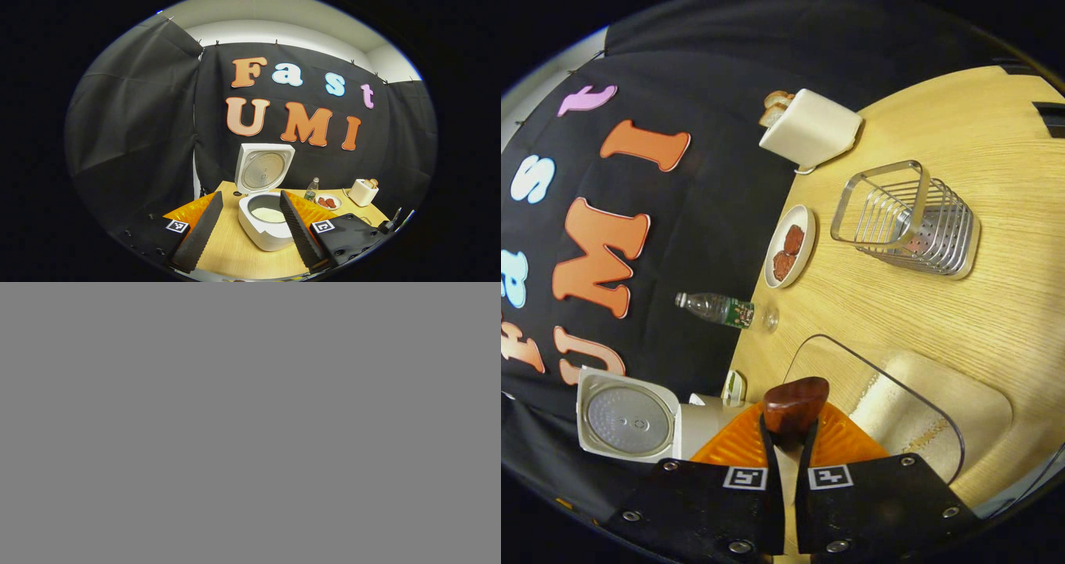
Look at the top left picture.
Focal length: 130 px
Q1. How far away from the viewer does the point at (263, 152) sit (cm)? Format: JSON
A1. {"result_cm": 42.4}

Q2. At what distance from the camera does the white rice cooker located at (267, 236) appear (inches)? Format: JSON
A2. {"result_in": 9.7}

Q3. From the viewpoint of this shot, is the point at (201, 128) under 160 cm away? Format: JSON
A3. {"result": true}

